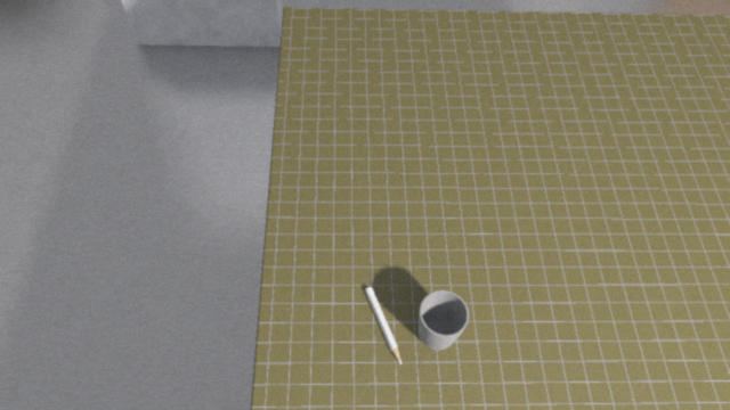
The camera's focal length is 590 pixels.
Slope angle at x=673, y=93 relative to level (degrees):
0
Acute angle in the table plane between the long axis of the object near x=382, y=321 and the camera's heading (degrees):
25
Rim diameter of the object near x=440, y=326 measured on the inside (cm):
4.7
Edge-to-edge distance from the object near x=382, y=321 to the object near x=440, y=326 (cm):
2.7
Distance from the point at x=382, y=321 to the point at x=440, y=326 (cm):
6.5
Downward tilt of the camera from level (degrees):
58
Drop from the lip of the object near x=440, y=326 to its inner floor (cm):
5.3
